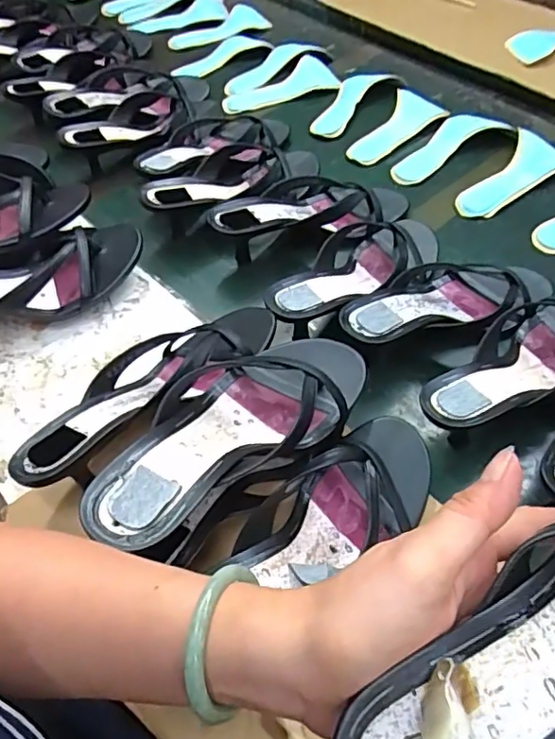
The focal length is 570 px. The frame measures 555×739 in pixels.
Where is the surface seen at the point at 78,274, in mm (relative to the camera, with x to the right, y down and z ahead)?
(-201, -96, 584)

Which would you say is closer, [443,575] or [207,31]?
[443,575]

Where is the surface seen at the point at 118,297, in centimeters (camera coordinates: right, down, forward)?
(-16.0, -7.3, 58.4)

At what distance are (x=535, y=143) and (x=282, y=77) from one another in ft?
1.340

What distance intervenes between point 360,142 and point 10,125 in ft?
1.709

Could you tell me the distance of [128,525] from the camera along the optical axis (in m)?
0.314

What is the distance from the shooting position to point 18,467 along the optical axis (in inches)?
15.95

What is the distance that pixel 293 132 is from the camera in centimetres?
82.1

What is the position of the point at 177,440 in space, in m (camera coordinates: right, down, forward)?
(-0.064, 0.046, 0.366)

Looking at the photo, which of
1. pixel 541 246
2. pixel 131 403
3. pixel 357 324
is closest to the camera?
pixel 131 403

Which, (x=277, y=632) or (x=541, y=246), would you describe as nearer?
(x=277, y=632)

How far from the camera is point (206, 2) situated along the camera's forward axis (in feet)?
3.643

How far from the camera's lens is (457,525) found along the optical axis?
0.206 m

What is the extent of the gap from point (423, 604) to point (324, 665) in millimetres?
39

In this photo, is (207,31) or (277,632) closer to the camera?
(277,632)

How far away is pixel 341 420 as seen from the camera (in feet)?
1.405

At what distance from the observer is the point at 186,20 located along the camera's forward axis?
1068mm

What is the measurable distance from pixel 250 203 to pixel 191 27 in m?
0.614

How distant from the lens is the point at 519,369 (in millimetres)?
508

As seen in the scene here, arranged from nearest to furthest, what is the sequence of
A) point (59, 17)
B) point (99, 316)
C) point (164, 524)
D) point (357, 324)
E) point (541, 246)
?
point (164, 524)
point (357, 324)
point (99, 316)
point (541, 246)
point (59, 17)

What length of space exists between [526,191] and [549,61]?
0.312m

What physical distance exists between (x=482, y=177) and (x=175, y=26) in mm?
677

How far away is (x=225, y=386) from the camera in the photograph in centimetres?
43.6
